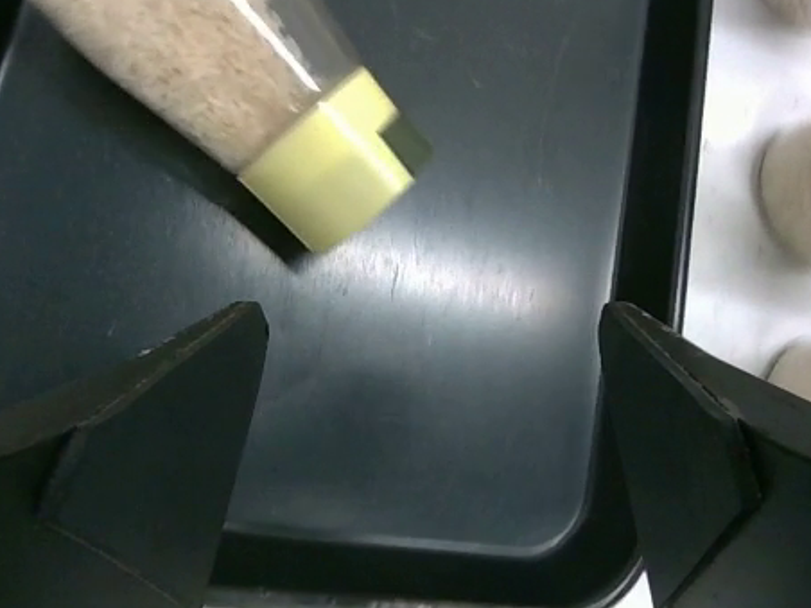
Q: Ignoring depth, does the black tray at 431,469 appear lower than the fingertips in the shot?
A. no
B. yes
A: B
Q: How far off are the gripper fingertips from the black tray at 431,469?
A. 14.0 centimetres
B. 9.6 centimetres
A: B
